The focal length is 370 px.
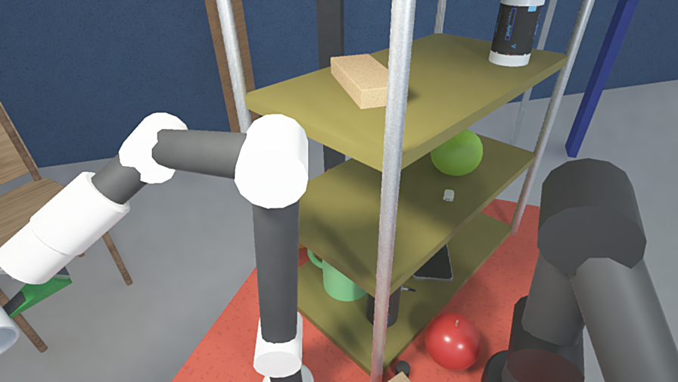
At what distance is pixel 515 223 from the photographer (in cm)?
78.4

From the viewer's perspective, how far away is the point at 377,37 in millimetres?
2747

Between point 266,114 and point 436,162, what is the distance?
0.306 metres

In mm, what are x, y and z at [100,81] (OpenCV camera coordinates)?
(-1550, -710, 2417)

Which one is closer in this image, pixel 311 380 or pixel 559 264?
pixel 559 264

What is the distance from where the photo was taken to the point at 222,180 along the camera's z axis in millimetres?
2440

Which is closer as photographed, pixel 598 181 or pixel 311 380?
pixel 598 181

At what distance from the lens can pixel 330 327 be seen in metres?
0.606

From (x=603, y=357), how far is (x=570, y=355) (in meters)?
0.078

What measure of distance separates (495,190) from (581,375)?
0.929 feet

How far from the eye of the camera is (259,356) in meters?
0.418

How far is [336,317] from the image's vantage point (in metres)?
0.620

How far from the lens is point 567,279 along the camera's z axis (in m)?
0.360

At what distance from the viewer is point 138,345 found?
147.0 cm

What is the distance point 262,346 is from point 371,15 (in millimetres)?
2661

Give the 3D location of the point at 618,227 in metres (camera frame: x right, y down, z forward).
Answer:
(0.225, 0.030, 0.300)

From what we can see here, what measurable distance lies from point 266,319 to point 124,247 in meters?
1.855

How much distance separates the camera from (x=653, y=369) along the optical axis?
30.4 centimetres

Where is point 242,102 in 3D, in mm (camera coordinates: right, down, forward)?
(-122, -112, 472)

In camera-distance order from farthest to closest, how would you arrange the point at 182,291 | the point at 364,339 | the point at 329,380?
the point at 182,291, the point at 364,339, the point at 329,380

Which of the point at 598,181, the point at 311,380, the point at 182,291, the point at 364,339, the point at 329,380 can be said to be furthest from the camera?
the point at 182,291

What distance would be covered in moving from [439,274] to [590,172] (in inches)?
15.12

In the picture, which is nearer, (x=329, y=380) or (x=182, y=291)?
(x=329, y=380)
